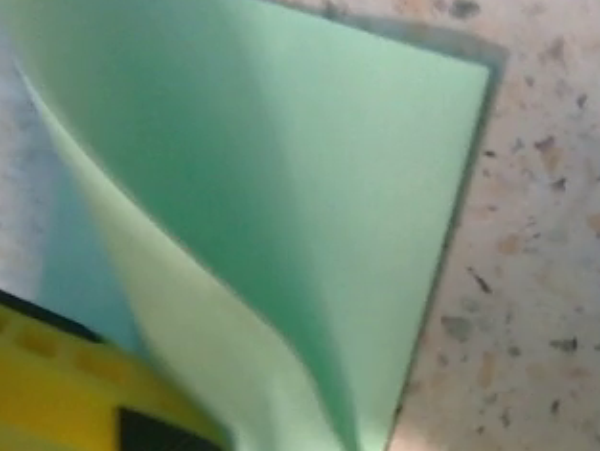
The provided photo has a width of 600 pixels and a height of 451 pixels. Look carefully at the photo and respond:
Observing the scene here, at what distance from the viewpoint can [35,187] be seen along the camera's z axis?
0.552 ft

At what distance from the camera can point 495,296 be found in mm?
92

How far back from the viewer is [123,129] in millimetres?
142

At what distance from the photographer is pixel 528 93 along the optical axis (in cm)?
8.7

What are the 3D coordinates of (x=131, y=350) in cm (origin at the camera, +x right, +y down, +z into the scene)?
(-3.4, 2.5, 14.9)

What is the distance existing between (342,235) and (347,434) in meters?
0.030

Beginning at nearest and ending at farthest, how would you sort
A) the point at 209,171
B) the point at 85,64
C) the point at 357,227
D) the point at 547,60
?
1. the point at 547,60
2. the point at 357,227
3. the point at 209,171
4. the point at 85,64

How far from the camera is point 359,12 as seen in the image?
10.2cm

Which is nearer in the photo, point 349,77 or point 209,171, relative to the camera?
point 349,77

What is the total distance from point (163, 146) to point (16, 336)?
0.140ft

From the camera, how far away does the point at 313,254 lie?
0.113 meters

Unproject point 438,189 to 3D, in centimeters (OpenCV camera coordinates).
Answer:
(1.8, -0.5, 9.7)

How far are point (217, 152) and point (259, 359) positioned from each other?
35 millimetres

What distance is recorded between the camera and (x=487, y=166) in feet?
0.301

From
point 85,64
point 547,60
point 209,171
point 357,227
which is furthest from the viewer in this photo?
point 85,64

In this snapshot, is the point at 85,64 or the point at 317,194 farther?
the point at 85,64

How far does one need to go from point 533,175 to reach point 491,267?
0.012 metres

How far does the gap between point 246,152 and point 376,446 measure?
1.94 inches

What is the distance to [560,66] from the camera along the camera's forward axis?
0.084 meters

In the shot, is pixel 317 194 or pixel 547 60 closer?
pixel 547 60

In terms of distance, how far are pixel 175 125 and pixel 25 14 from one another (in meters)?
0.055

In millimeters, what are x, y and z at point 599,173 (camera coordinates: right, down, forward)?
(33, -6, 82)

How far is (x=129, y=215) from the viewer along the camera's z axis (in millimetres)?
142
